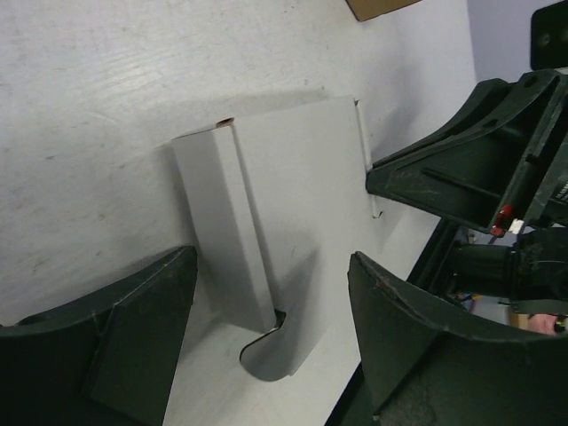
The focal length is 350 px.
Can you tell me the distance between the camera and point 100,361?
0.074 m

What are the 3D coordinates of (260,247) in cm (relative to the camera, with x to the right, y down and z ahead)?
(-0.8, 1.2, 13.4)

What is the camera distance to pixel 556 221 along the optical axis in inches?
9.27

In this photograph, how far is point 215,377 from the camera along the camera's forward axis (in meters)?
0.165

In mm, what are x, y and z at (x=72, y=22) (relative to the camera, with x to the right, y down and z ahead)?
(-72, -66, 118)

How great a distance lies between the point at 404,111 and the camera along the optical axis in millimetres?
328

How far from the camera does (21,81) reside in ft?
0.352

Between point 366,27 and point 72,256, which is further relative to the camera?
point 366,27

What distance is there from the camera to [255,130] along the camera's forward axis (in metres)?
0.127

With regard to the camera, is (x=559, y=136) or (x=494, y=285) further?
(x=494, y=285)

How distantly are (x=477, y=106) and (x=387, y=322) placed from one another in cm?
18.4

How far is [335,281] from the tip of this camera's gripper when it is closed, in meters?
0.045

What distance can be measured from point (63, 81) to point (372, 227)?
179 mm

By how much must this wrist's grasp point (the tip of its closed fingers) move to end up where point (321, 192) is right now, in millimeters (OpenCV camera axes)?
(24, -29, 19)

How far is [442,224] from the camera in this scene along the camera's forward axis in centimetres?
41.7

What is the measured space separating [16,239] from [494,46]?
0.675 metres

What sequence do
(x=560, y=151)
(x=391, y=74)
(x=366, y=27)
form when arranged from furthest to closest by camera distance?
(x=391, y=74)
(x=366, y=27)
(x=560, y=151)

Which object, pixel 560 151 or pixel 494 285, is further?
pixel 494 285

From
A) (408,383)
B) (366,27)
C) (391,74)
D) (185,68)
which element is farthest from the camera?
(391,74)

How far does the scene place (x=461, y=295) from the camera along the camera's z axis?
1.485ft

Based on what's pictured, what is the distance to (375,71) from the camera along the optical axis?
0.936 feet

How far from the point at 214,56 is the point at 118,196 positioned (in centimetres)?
8.1

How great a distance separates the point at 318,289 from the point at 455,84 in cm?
41.4

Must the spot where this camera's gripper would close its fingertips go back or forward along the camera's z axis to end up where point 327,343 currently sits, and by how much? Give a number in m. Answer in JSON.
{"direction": "forward", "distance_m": 0.087}

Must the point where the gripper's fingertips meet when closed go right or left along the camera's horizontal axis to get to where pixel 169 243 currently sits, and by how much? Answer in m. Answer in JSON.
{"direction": "left", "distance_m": 0.042}

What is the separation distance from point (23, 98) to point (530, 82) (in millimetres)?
246

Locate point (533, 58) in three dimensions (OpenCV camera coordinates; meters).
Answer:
(0.176, -0.111, 0.241)
